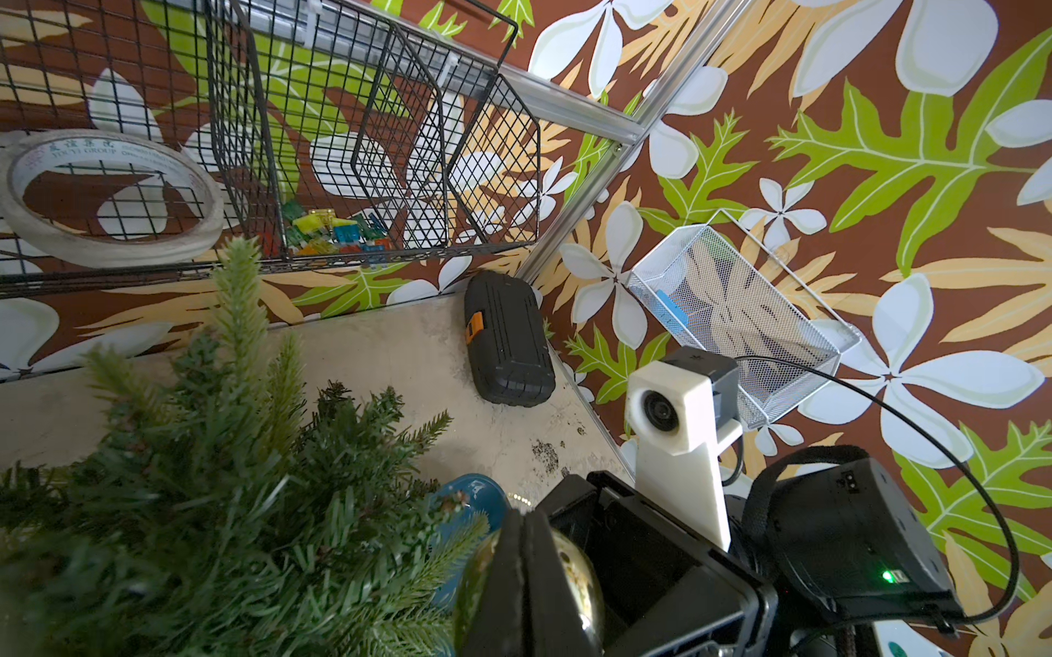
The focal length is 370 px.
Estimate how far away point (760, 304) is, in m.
0.573
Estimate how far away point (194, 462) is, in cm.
11.3
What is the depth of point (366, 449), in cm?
14.5
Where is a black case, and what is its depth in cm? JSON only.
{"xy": [513, 373], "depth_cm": 60.7}
